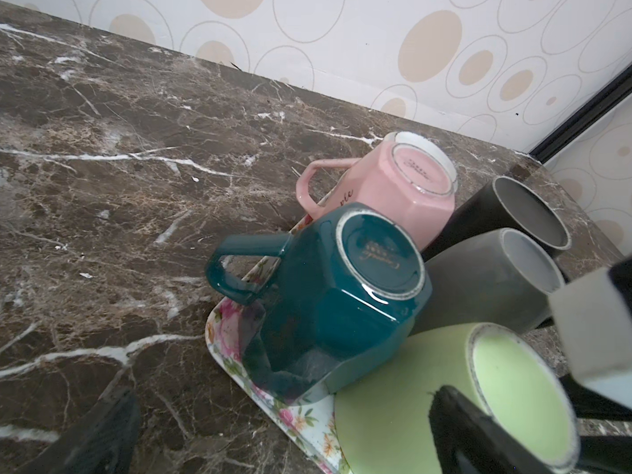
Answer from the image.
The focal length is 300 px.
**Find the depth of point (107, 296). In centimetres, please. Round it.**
Approx. 18 cm

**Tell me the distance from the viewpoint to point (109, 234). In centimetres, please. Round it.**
Approx. 21 cm

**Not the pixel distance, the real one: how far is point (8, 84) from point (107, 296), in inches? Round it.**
Approx. 9 in

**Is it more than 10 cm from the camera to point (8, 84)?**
Yep

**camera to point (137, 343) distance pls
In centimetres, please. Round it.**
Approx. 18 cm

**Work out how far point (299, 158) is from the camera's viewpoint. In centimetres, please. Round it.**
Approx. 36 cm

